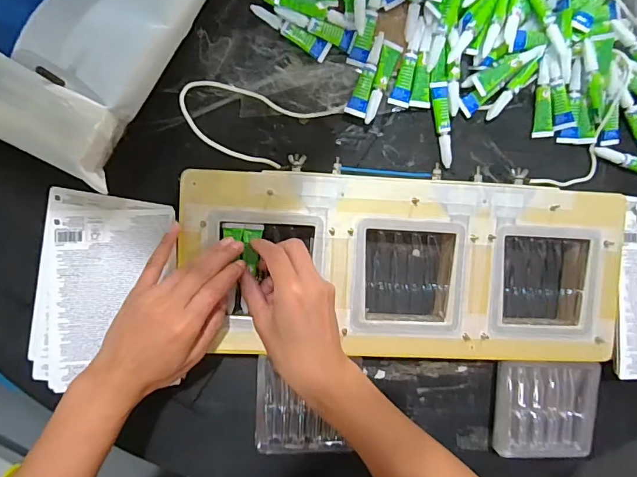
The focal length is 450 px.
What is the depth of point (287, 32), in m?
0.429
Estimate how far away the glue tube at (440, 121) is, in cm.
45.2
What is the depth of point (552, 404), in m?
0.467
